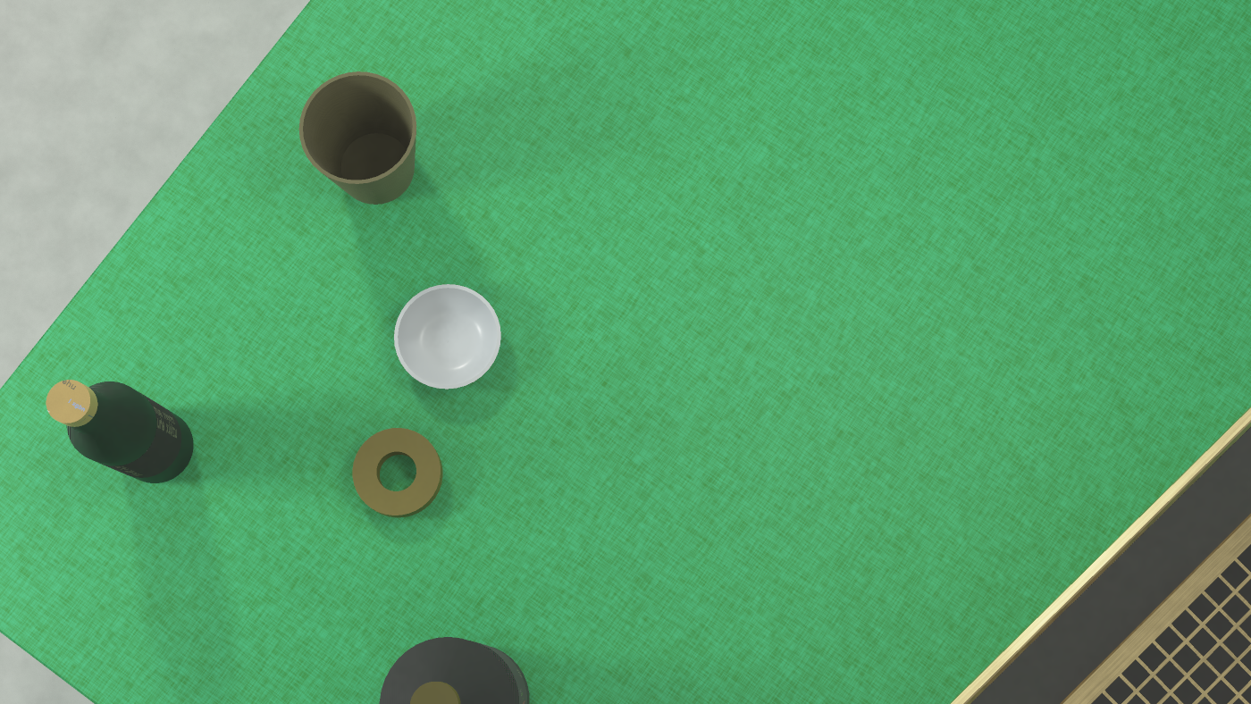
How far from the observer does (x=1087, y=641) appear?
50.43 inches

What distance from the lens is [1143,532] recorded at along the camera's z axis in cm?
120.1

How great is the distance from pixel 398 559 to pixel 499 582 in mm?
84

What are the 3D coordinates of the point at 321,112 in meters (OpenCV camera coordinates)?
(-0.241, -0.190, 1.364)

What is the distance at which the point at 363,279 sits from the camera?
1.423m

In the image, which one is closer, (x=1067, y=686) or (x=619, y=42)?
(x=1067, y=686)

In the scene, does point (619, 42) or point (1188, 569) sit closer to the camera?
point (1188, 569)

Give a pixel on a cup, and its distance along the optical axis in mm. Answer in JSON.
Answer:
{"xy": [361, 136], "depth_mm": 1442}

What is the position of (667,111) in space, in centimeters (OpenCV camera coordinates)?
(3.5, -20.3, 145.3)

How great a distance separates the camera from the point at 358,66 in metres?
1.458

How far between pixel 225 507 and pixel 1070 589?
662 mm

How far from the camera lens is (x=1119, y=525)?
1390mm

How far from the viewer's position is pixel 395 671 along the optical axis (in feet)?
3.697

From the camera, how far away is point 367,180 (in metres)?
1.328

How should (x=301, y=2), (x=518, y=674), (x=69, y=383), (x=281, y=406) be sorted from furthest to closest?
(x=301, y=2) → (x=281, y=406) → (x=518, y=674) → (x=69, y=383)

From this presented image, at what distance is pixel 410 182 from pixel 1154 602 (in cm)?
68.9

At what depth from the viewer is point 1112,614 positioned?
1279mm

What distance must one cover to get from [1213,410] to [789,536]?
36.4 cm
